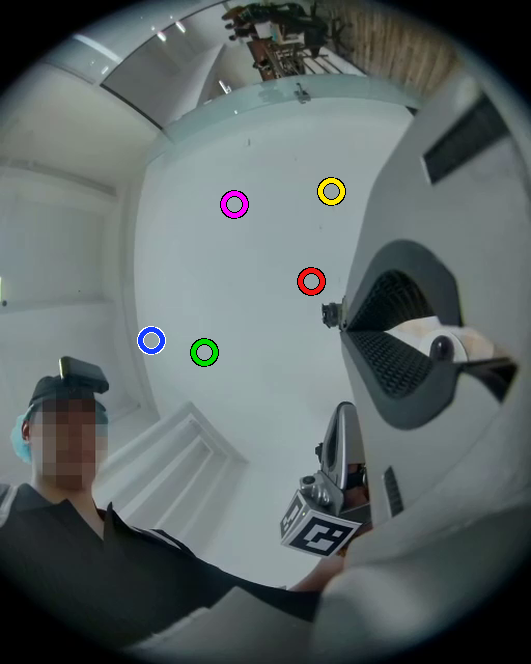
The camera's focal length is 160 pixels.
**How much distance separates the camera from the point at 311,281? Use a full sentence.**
The estimated depth of the point at 311,281 from the camera is 72.3 cm.

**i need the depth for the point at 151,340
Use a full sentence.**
Seen from the camera, the point at 151,340 lies at a depth of 111.2 cm.

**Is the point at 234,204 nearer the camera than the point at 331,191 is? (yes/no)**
No

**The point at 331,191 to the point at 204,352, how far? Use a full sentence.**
The distance of the point at 331,191 from the point at 204,352 is about 117.9 cm.

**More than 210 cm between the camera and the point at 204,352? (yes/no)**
No

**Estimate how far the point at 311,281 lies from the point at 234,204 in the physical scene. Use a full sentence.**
The vector from the point at 234,204 to the point at 311,281 has a length of 64.1 cm.

